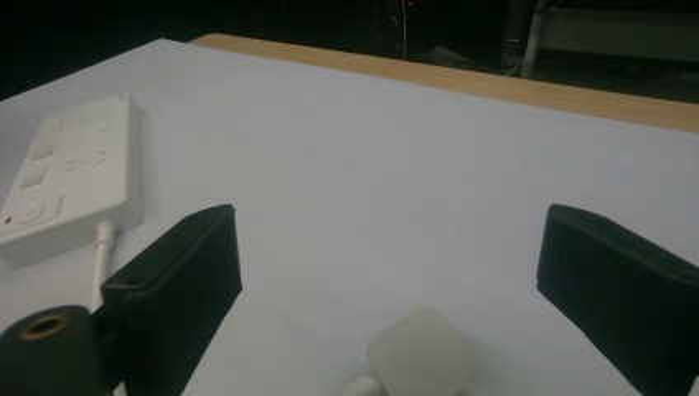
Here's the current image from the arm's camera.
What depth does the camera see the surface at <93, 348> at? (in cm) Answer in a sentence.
In this image, the depth of the surface at <93, 348> is roughly 5.0 cm.
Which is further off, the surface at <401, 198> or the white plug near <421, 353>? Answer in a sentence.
Of the surface at <401, 198> and the white plug near <421, 353>, the one farther from the camera is the surface at <401, 198>.
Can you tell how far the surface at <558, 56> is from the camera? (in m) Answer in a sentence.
From the viewpoint of this photo, the surface at <558, 56> is 1.613 m away.
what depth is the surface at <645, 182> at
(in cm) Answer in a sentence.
The surface at <645, 182> lies at roughly 25.5 cm from the camera.
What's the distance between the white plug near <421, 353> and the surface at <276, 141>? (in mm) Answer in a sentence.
Measured point to point, the white plug near <421, 353> and the surface at <276, 141> are 243 mm apart.
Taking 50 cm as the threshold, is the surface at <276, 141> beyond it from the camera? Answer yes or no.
No
